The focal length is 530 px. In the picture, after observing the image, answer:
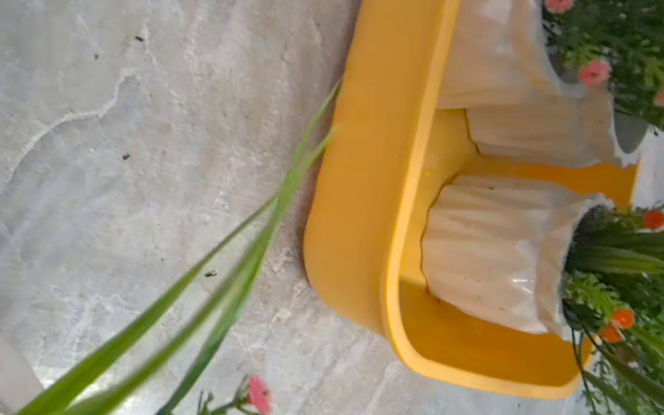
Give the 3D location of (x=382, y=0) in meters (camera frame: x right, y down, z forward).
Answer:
(0.024, -0.105, 0.303)

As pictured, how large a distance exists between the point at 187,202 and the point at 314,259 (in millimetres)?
78

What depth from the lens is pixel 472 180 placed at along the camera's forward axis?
0.41 metres

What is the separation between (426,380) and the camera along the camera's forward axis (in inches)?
17.07

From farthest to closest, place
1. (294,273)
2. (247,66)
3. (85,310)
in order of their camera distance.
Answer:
(294,273) → (247,66) → (85,310)

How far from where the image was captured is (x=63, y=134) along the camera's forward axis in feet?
0.65

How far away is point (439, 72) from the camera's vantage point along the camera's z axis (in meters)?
0.26

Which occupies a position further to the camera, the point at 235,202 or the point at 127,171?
the point at 235,202

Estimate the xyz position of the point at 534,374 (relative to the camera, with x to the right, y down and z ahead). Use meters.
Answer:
(0.113, 0.094, 0.388)

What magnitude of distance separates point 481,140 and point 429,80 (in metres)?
0.17

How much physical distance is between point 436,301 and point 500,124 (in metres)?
0.12

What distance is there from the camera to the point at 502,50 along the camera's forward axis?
1.019 feet

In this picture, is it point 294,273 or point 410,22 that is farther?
point 294,273

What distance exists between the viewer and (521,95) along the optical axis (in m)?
0.33

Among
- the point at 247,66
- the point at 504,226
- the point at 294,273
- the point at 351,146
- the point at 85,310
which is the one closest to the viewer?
the point at 85,310

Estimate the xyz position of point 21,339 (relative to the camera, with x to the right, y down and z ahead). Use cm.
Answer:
(-12.6, 5.3, 19.6)

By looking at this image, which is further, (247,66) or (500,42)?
(500,42)

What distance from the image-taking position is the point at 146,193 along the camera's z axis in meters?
0.23

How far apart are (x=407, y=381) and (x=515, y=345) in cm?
7.0

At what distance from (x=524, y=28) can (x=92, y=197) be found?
22.5 centimetres

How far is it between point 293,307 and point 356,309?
53 millimetres

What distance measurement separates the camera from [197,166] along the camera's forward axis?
0.25 meters

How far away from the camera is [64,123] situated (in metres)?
0.20
